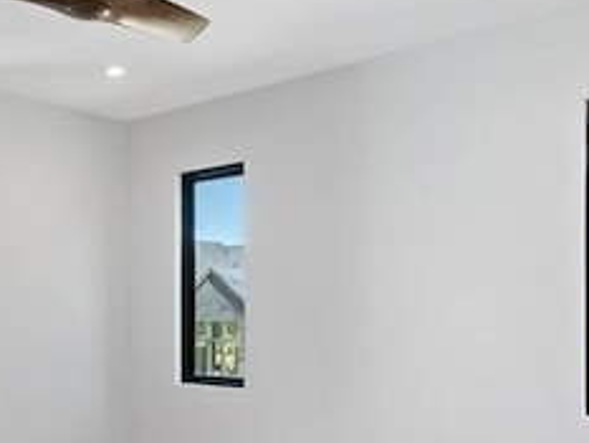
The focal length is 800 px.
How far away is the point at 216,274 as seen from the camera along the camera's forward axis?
5.41 m

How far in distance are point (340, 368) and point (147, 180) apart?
197cm

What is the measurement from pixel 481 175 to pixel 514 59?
556mm

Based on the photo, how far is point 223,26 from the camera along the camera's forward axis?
13.2 feet

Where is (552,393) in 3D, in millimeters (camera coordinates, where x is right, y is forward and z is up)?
(1142, 4019, -813)

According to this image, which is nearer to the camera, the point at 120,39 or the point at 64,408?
the point at 120,39

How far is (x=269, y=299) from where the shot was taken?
495 centimetres

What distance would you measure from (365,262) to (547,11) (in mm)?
1445

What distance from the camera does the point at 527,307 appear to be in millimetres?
4135

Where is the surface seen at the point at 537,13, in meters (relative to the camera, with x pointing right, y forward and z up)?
(1.05, 4.24, 0.93)

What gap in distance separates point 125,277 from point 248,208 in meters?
1.17

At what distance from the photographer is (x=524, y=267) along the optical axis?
13.7 ft

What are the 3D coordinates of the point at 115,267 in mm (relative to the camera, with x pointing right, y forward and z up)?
(-1273, 5569, -317)

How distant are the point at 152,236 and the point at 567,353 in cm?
274

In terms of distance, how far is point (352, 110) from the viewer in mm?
4760

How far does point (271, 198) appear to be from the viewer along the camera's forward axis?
5008 mm

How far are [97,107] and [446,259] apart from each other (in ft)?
8.11

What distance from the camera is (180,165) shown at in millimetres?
5474

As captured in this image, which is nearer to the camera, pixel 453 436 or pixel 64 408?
pixel 453 436

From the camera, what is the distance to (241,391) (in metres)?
5.02
